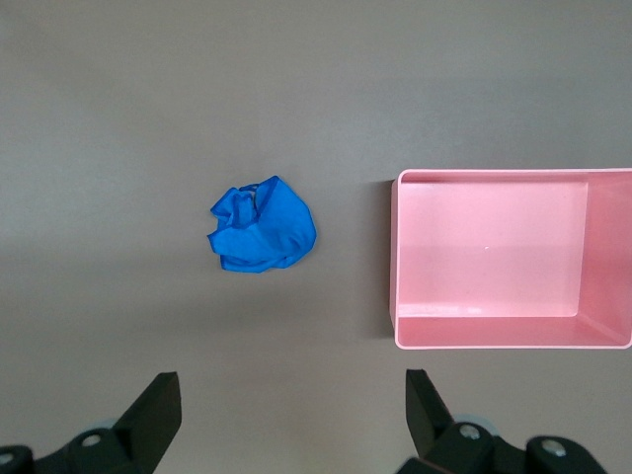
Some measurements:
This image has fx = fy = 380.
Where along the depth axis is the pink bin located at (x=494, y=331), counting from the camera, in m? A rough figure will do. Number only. 0.56
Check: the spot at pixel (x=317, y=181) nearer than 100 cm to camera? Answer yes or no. yes
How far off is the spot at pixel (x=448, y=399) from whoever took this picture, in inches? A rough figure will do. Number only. 25
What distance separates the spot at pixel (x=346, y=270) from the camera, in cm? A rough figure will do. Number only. 61
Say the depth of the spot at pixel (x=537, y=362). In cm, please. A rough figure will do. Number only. 62
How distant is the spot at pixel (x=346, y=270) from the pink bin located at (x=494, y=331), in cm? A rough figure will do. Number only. 24
